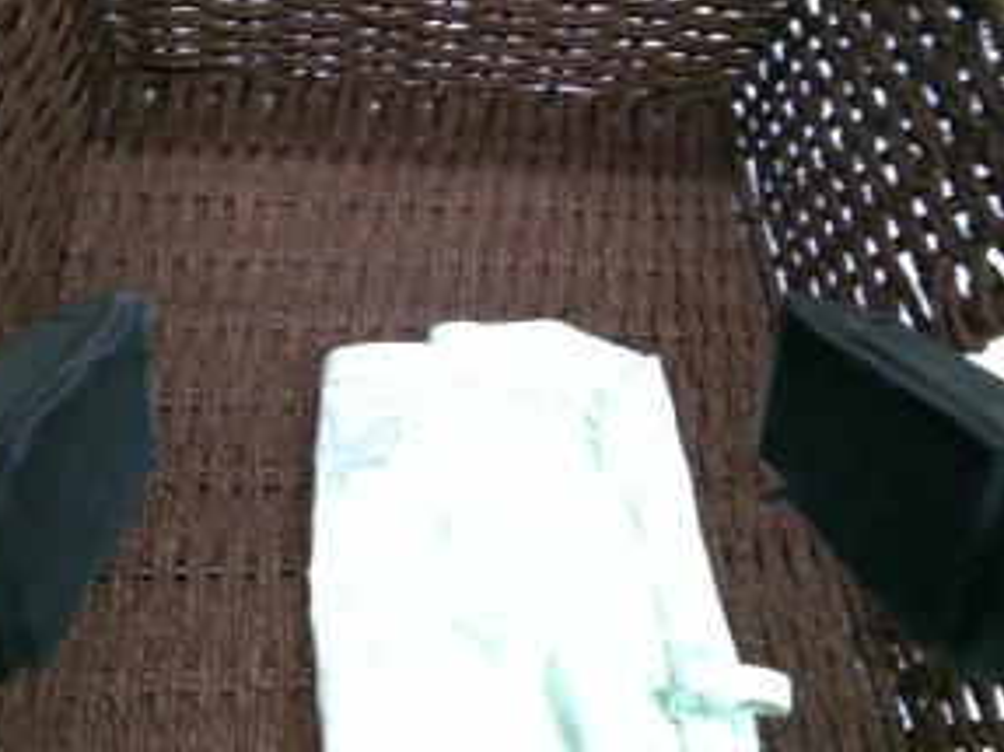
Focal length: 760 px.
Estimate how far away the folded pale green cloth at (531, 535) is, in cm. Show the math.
Physical size: about 11.0 cm
Endpoints: (313, 535), (701, 535)
Apparent size = 701 - 313 = 388 px
Distance = focal length * physical size / apparent size = 760 * 11.0 / 388 = 21.5 cm
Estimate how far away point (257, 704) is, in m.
0.205
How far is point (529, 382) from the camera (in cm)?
23.3
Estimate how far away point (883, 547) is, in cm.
7.9
